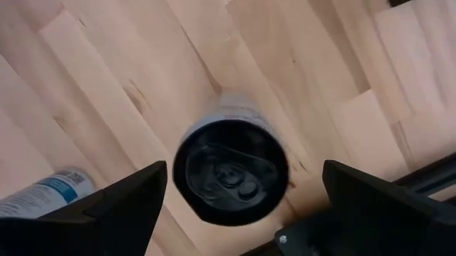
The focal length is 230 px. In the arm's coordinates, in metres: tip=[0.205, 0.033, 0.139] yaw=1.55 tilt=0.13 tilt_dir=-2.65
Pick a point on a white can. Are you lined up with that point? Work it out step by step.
White can: at (67, 185)
Where the gripper would land: (248, 161)
Error right in the image ≈ -0.185 m
Error up in the image ≈ -0.073 m
Image right, in the arm's axes = (cos(yaw), sin(yaw)) = (cos(1.55), sin(1.55)) = (0.021, 1.000)
Image up, in the arm's axes = (-sin(yaw), cos(yaw)) = (-1.000, 0.021)
Move = error right * image right + error up * image up = -0.185 * (0.021, 1.000) + (-0.073) * (-1.000, 0.021) = (0.069, -0.187) m
New position = tip + move = (0.205, 0.033) + (0.069, -0.187) = (0.274, -0.154) m
Distance to move = sqrt(0.069^2 + (-0.187)^2) = 0.199 m
Lined up (within 0.02 m)? 0.199 >= 0.02, so no
